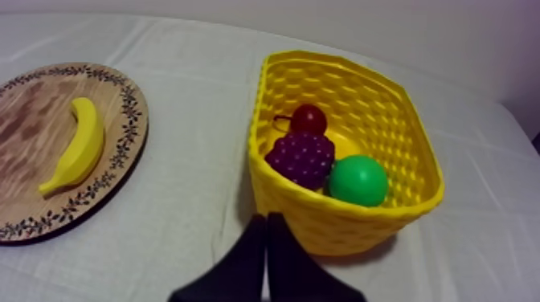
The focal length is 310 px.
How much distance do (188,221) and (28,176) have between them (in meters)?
0.20

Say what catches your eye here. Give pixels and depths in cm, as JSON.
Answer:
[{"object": "green ball", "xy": [358, 180], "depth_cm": 30.5}, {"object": "banana", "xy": [76, 146], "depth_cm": 26.8}, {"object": "board", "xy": [32, 120], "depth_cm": 31.6}, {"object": "small red fruit", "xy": [308, 118], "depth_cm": 37.2}, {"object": "basket", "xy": [354, 220], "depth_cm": 22.1}]

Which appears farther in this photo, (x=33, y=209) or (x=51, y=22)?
(x=51, y=22)

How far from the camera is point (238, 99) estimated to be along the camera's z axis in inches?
16.88

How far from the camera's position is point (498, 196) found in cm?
41.4

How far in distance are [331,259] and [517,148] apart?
1.792ft

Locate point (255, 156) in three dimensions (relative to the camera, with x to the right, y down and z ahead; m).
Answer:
(-0.017, 0.003, 0.223)

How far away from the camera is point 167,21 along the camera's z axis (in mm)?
562

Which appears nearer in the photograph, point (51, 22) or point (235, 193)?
point (235, 193)

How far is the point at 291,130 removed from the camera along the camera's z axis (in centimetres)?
38.9

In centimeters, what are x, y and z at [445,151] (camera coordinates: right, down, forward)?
(27.3, -0.2, 45.9)

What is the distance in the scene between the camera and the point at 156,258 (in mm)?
253

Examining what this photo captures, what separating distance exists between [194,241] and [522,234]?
474mm

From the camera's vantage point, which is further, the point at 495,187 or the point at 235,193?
the point at 495,187

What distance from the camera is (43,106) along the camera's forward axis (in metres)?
0.34

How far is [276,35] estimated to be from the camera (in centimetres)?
59.6

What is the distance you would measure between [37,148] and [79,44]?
0.26 metres

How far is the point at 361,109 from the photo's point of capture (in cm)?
39.5
